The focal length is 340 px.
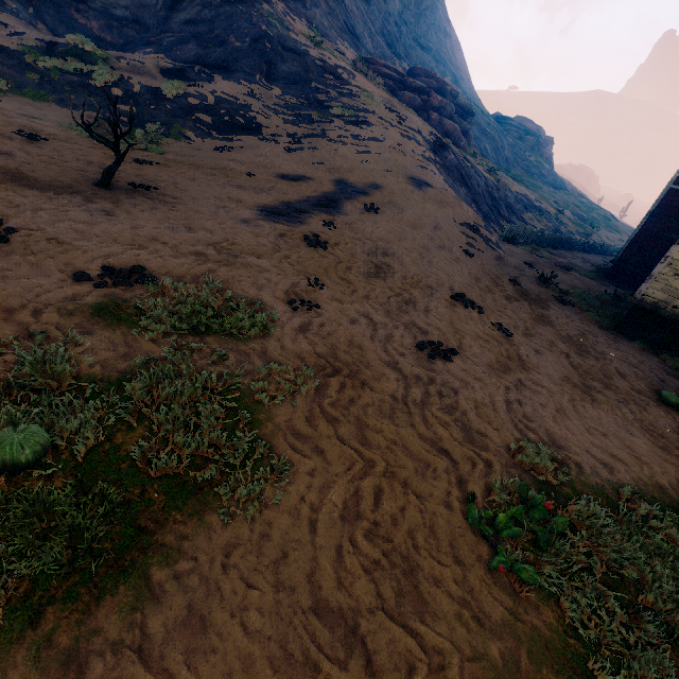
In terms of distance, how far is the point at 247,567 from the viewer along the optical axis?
2182 millimetres

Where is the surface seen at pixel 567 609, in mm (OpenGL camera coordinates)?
(1684, -1998, -2512)

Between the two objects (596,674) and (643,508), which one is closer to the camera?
(596,674)

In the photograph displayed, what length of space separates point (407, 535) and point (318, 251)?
257 inches

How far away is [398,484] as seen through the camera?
307 cm

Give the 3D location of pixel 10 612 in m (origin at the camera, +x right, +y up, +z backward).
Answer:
(-1.65, -1.37, -1.71)

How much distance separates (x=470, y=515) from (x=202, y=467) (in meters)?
2.13

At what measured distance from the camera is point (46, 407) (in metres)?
2.67

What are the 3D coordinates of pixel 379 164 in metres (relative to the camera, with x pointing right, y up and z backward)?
(1.75, 7.67, -14.91)

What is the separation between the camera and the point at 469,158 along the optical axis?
93.0ft

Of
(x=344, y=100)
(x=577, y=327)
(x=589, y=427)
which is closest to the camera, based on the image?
(x=589, y=427)

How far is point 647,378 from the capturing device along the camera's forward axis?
7.53 meters

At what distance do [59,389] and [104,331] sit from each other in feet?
3.08

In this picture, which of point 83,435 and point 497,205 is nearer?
point 83,435

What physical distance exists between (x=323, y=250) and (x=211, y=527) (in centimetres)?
674

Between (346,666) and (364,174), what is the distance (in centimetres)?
1481

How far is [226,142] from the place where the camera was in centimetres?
1458

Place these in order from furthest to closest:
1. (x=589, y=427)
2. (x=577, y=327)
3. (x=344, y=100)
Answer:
(x=344, y=100), (x=577, y=327), (x=589, y=427)

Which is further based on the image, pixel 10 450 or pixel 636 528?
pixel 636 528

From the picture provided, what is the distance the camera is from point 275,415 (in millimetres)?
3348

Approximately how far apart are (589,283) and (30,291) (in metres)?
19.8

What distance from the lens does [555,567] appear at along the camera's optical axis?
8.80 ft

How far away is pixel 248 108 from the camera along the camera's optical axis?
16.2m
